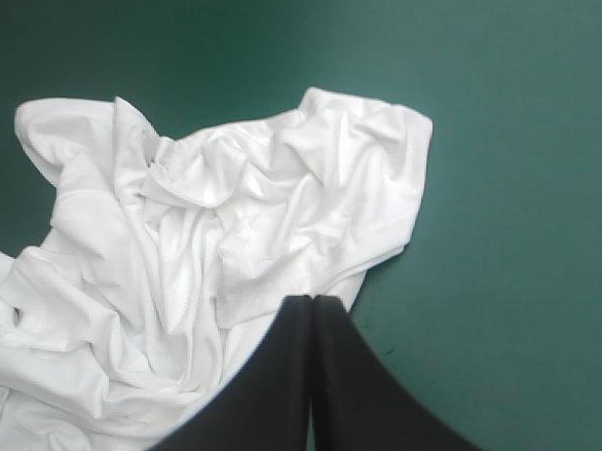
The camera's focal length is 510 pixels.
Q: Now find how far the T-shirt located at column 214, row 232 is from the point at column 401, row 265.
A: 148 mm.
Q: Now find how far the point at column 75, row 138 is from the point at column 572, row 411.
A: 436 mm.
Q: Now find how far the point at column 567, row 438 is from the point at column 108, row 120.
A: 427 mm.
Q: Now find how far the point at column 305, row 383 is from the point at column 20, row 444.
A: 364 mm.
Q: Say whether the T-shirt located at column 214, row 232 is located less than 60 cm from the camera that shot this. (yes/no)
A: Yes.
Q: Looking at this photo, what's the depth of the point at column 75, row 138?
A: 449 mm.
